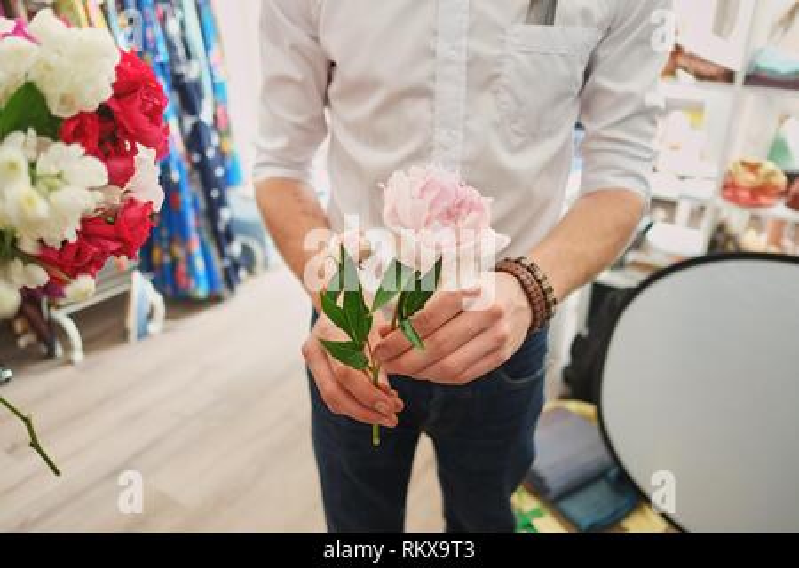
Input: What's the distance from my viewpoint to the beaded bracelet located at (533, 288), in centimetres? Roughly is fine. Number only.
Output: 88
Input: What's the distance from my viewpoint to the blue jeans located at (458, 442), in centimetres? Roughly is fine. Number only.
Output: 122
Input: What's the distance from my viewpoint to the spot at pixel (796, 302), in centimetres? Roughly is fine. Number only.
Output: 115
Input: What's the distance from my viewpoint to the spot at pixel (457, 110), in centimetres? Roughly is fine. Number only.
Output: 99
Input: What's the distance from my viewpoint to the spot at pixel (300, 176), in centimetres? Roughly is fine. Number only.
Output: 116
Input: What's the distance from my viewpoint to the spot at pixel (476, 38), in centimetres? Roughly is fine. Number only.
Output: 97
